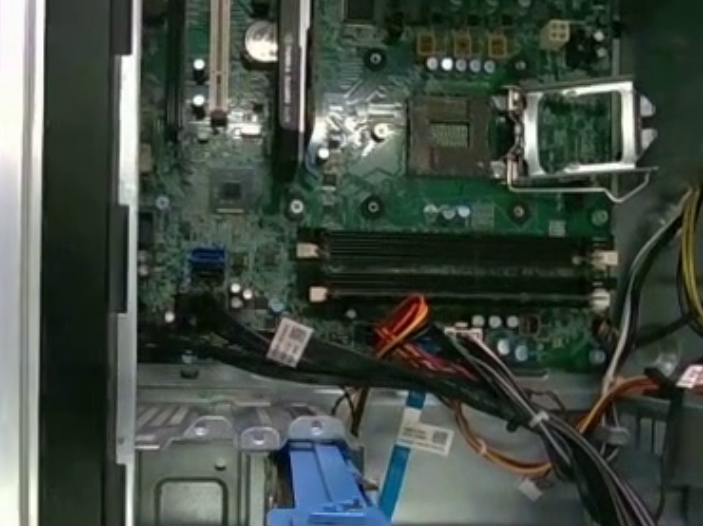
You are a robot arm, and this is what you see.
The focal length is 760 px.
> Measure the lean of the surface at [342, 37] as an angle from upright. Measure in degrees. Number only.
89
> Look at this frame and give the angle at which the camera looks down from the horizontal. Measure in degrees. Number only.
80
